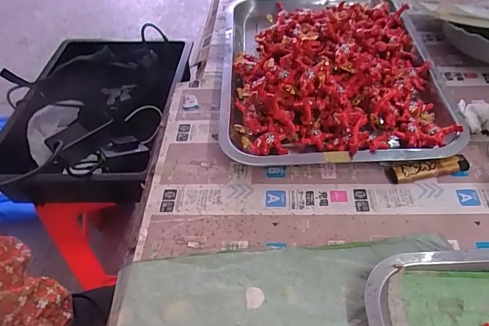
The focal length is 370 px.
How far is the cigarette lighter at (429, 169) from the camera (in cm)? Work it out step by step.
Endpoints: (389, 175), (469, 163)
Real size ≈ 8.2 cm
Size in the image = √((469 − 389)² + (175 − 163)²) = 81 px
Depth = focal length × real size ÷ size in the image = 370 × 8.2 ÷ 81 = 37.5 cm
